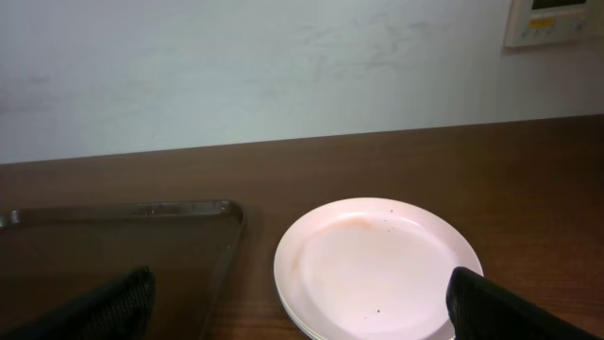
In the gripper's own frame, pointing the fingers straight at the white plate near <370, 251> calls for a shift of 7.5cm to the right and 14.5cm down.
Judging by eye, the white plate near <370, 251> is 32.6cm from the camera.
